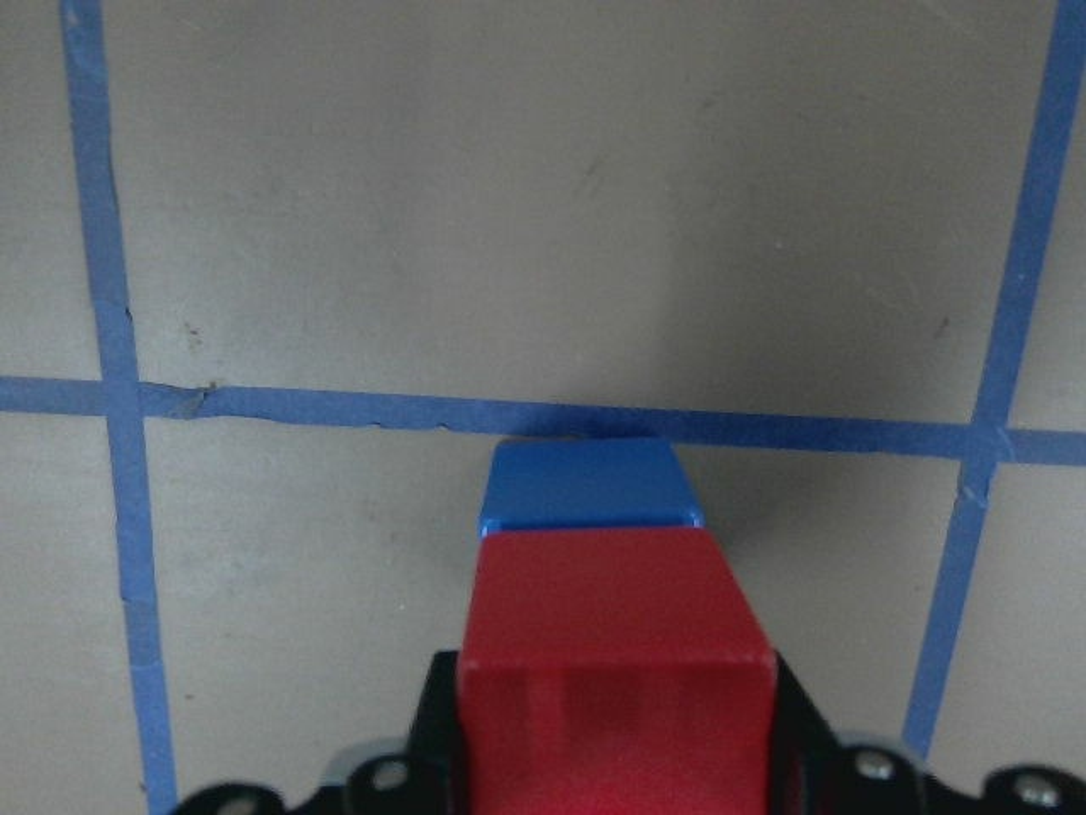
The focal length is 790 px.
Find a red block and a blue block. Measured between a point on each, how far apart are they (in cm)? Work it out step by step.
Red block: at (616, 674), depth ≈ 12.4 cm
Blue block: at (608, 483), depth ≈ 18.7 cm
Offset across the image ≈ 2.4 cm
Depth offset = 18.7 − 12.4 = 6.3 cm
Straight-line distance = √(offset across the image² + depth offset²) = √(2.4² + 6.3²) = 6.7 cm
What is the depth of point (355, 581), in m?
0.231
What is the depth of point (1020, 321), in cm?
20.9
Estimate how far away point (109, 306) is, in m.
0.207
